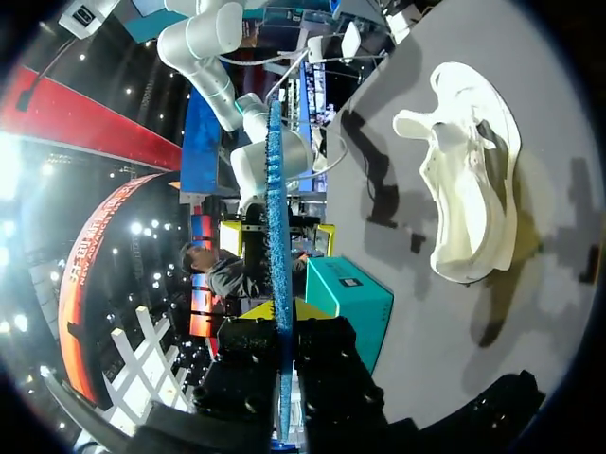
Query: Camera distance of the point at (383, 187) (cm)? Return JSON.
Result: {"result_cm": 47.2}
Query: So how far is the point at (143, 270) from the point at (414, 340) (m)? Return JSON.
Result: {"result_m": 5.856}
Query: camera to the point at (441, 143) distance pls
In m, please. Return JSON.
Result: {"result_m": 0.124}
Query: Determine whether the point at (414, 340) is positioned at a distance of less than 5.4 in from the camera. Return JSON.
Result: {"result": false}
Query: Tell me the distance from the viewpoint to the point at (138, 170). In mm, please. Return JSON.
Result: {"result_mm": 3821}
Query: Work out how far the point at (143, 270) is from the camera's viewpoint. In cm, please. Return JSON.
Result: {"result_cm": 411.9}
